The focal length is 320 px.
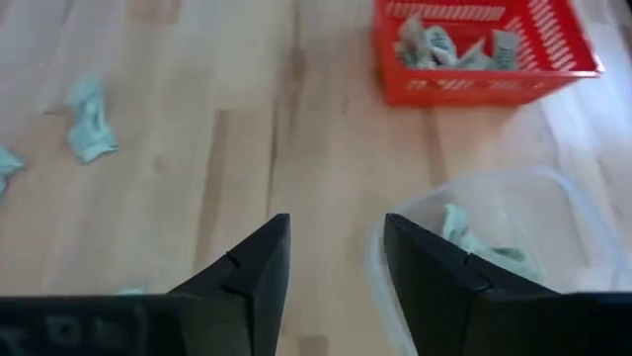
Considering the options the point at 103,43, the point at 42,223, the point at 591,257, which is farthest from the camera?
the point at 103,43

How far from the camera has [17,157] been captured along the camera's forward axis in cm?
21.6

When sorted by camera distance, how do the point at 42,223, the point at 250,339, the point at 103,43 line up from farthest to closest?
the point at 103,43 → the point at 42,223 → the point at 250,339

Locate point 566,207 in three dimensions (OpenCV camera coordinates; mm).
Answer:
(192, 23, 242)

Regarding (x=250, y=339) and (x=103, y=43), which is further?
(x=103, y=43)

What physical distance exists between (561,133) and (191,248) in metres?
0.303

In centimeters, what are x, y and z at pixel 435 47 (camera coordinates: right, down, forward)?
(9.8, -10.3, 25.8)

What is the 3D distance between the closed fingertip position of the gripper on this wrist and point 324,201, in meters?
0.117

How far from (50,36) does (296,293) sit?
0.275 meters

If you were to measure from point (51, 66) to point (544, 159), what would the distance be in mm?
391

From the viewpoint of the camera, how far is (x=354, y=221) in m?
0.223

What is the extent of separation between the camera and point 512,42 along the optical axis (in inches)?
10.77

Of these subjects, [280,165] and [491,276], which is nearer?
[491,276]

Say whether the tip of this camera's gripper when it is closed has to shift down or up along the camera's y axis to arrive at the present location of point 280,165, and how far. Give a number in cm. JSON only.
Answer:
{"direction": "up", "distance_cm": 2.6}

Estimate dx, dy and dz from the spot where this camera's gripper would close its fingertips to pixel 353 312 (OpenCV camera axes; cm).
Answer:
(1.4, 6.7, 9.2)

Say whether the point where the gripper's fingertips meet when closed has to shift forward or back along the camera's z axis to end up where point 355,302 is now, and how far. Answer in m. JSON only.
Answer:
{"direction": "forward", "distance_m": 0.095}

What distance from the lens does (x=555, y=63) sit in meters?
0.249

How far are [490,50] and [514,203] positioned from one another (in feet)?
0.457

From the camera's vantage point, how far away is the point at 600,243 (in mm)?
234

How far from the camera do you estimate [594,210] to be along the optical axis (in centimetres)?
24.4

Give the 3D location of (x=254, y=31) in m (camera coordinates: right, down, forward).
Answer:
(-0.051, -0.124, 0.275)

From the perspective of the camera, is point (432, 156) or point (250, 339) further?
point (432, 156)

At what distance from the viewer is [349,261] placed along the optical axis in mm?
213

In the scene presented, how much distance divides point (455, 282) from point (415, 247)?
1.8 cm

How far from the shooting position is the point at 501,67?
10.72 inches

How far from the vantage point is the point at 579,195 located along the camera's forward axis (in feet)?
0.811

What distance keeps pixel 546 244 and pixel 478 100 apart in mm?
117
